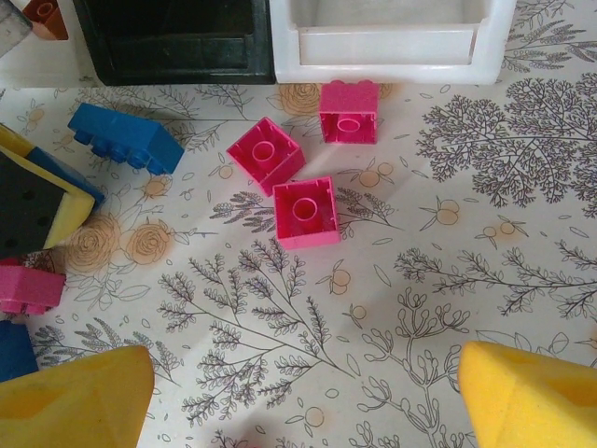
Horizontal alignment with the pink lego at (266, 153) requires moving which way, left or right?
left
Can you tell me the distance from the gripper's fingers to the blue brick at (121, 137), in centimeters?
19 centimeters
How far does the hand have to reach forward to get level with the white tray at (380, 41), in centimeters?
15 centimeters
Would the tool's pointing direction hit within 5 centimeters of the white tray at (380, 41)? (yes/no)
no
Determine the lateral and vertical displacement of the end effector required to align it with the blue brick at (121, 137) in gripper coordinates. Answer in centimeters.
left 11 centimeters and up 3 centimeters
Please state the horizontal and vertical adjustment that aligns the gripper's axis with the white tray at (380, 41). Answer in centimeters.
right 4 centimeters and up 8 centimeters
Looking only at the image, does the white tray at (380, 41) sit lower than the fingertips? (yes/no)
no
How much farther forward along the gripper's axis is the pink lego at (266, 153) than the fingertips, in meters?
0.14 meters
